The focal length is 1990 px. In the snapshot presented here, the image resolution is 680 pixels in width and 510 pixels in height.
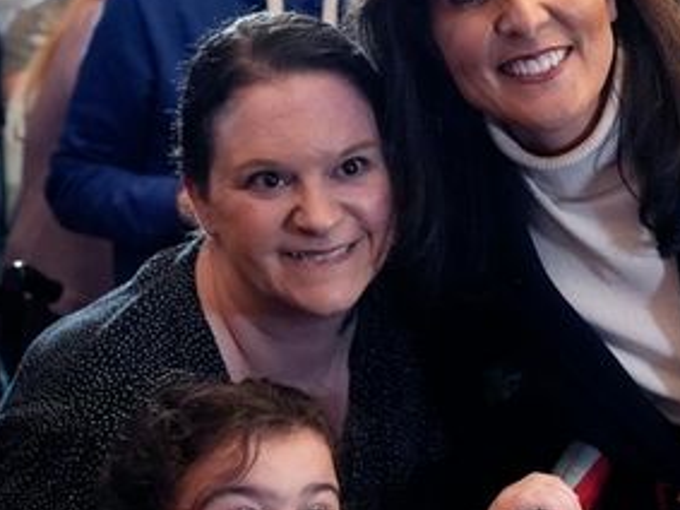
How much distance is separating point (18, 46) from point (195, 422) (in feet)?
13.9

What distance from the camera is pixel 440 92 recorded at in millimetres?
2395

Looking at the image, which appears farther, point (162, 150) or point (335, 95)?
point (162, 150)

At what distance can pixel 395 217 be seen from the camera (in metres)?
2.39

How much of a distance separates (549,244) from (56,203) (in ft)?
5.58

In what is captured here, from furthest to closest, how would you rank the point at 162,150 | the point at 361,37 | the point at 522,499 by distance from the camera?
the point at 162,150
the point at 361,37
the point at 522,499

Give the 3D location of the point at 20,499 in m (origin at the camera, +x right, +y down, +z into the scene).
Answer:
(-0.36, 0.28, 2.30)

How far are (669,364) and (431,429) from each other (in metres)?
0.31

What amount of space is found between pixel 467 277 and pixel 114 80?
1.64 meters

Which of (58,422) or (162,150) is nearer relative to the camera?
(58,422)

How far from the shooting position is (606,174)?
2297 millimetres

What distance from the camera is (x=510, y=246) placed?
231 centimetres

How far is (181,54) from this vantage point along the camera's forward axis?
3.80 meters

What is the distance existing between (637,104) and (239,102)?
0.48m

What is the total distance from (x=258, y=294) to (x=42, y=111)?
6.81 feet

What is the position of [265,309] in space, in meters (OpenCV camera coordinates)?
(-0.09, 0.07, 2.43)

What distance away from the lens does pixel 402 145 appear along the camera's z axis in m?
2.38

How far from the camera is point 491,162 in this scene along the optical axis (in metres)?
2.37

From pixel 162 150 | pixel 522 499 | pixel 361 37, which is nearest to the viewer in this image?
pixel 522 499

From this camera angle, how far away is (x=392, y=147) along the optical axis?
2398 millimetres

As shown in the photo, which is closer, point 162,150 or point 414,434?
point 414,434

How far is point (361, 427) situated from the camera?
7.86ft

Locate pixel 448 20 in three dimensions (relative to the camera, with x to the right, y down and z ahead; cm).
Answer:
(13, -28, 235)
